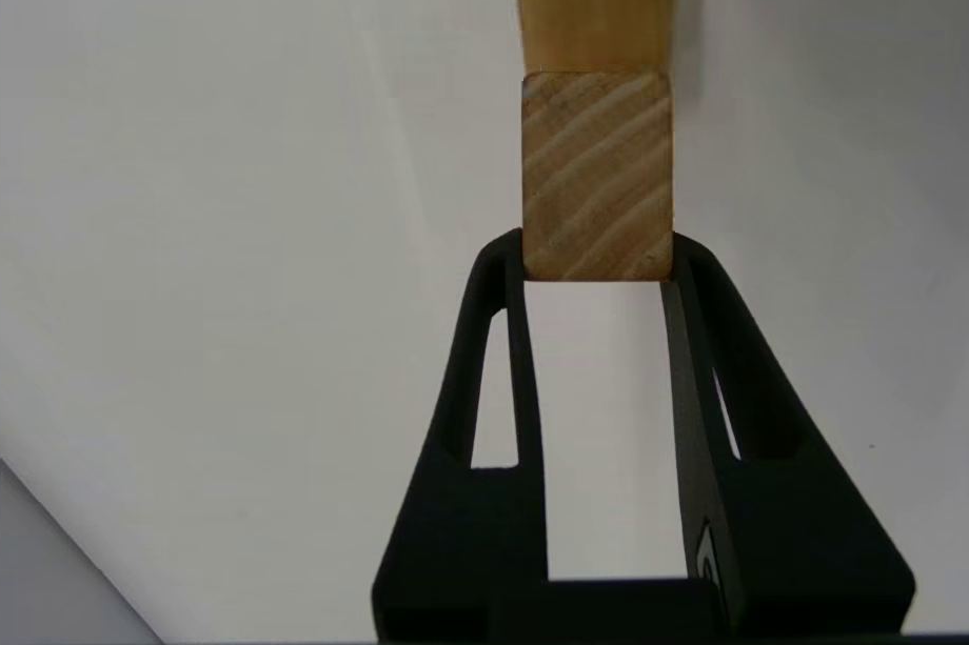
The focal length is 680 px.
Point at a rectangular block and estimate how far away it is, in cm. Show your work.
Location: (594, 113)
Opposite edges: (597, 73), (597, 280)
Size in the image = 280 - 73 = 207 px
True size ≈ 3.3 cm
Distance = focal length × true size / size in the image = 680 × 3.3 / 207 = 10.8 cm
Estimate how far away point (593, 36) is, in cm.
11.1
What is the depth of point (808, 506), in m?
0.072
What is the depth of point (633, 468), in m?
0.286
